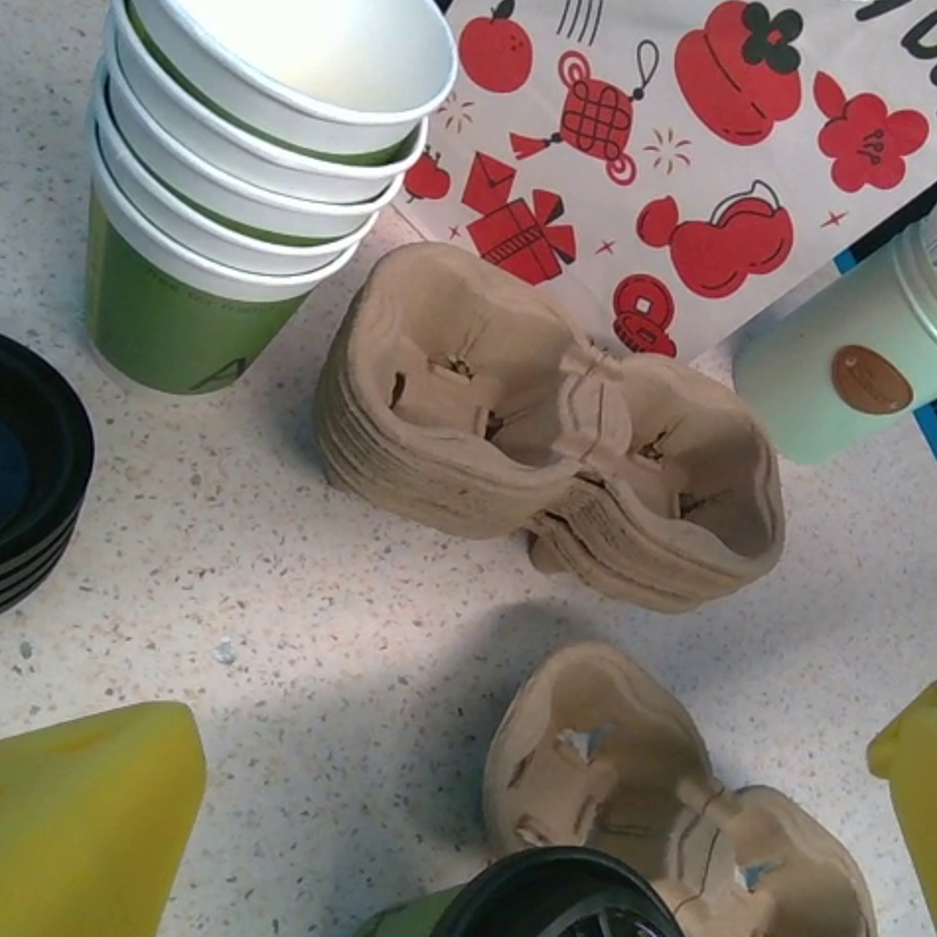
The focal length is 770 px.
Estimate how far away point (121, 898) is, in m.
0.078
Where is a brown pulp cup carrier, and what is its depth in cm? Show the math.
Position in the image: (470, 413)
Opposite edges: (336, 336), (777, 556)
Size in the image = sqrt((777 - 336)**2 + (556 - 336)**2) = 493 px
Real size ~ 20.9 cm
Depth = focal length * real size / size in the image = 770 * 20.9 / 493 = 32.6 cm
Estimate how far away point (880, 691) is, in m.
0.504
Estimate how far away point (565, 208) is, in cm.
39.9
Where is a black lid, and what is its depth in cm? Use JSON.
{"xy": [545, 892], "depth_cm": 19.4}
